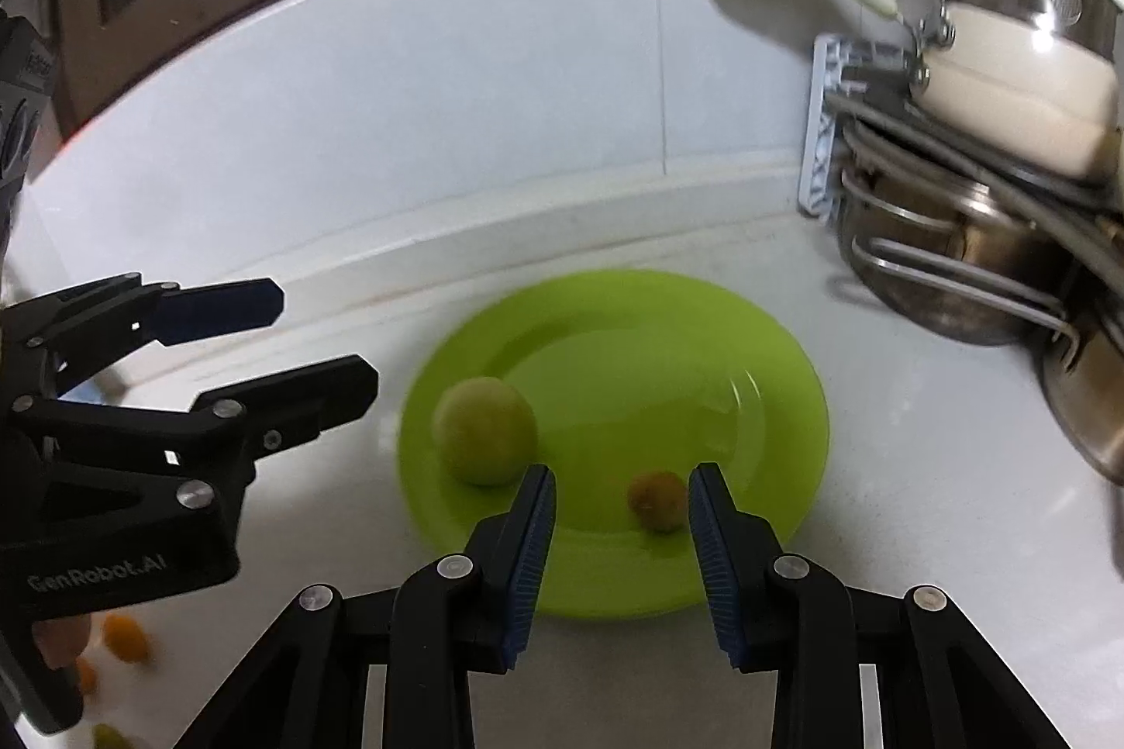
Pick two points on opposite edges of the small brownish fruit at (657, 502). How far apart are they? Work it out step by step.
Real span ≈ 2.8 cm
Opposite edges: (656, 470), (658, 535)
Apparent span = √((658 - 656)² + (535 - 470)²) = 65 px
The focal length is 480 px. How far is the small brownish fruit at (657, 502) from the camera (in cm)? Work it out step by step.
Depth = focal length × real span / apparent span = 480 × 2.8 / 65 = 20.7 cm
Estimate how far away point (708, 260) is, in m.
0.360
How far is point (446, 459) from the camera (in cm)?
20.5
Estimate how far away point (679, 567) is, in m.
0.178
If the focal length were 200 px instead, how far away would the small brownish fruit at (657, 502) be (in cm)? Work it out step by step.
Depth = focal length × real span / apparent span = 200 × 2.8 / 65 = 8.6 cm
